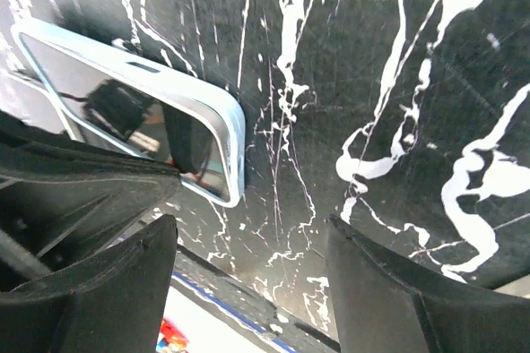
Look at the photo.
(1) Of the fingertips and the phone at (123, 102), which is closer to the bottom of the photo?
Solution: the fingertips
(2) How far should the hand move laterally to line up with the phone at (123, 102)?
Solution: 68 mm to the left
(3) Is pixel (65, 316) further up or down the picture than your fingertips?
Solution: down
